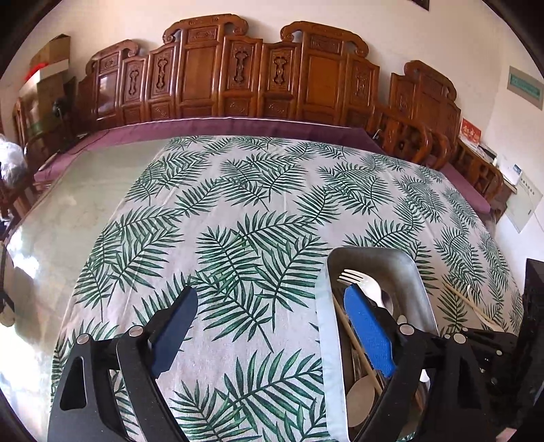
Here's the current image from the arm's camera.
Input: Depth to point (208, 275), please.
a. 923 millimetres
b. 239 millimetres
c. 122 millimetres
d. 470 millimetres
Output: b
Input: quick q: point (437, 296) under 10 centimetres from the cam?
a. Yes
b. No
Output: b
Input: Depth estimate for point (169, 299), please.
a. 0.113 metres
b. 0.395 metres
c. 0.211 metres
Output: c
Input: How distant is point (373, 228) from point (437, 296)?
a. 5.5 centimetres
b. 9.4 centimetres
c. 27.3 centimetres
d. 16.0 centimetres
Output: d
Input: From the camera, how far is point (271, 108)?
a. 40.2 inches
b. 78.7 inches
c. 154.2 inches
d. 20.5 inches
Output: a
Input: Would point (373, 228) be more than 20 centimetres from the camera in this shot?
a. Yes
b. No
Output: a
